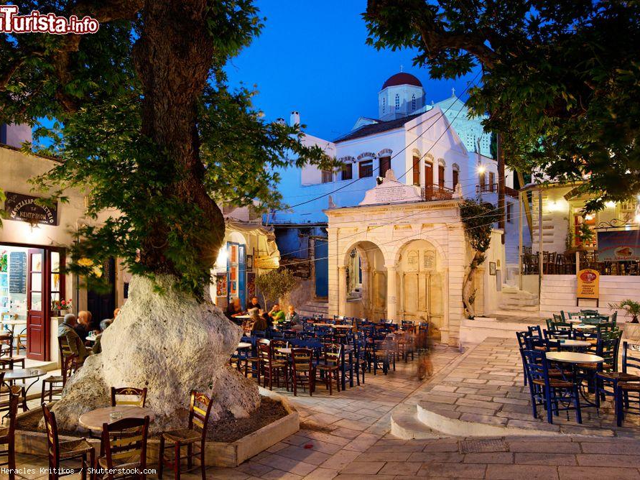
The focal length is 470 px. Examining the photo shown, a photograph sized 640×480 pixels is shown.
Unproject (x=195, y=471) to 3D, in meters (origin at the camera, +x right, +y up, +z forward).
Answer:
(-1.57, -2.91, 5.83)

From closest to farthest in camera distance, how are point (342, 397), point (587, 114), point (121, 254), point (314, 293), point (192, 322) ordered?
point (587, 114)
point (121, 254)
point (192, 322)
point (342, 397)
point (314, 293)

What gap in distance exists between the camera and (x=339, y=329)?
14.5 m

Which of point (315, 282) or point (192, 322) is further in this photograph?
point (315, 282)

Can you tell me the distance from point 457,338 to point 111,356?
13815mm

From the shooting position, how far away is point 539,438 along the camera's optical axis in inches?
244

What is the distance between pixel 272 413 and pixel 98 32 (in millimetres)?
7050

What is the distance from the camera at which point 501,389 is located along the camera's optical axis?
356 inches

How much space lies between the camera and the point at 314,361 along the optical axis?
11.0 m

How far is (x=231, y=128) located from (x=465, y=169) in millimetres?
23419

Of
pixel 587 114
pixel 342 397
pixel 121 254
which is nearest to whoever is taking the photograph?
pixel 587 114

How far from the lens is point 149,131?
6.72 metres

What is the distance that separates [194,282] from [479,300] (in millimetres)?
16335

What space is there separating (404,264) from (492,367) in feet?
33.0

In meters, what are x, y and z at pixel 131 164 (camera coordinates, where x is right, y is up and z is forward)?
(-2.64, 1.05, 6.50)

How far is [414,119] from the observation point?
25.0 m

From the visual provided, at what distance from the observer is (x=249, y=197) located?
8942mm

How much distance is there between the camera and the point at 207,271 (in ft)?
22.1

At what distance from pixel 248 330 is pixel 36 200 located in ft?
30.7

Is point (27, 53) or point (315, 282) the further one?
point (315, 282)

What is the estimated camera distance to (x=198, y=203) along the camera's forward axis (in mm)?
6874

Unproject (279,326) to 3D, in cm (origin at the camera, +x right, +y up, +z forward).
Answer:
(-126, -266, 1431)
